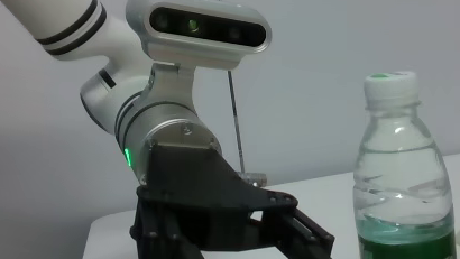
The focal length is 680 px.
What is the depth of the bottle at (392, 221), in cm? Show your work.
True size ≈ 5.8 cm
Endpoints: (356, 225), (453, 216)
Size in pixels = √((453 − 356)² + (225 − 216)²) = 97 px
Depth = focal length × true size ÷ size in pixels = 680 × 5.8 ÷ 97 = 40.7 cm
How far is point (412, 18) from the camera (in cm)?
88.3
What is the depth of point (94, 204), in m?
0.843
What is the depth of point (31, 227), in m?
0.832
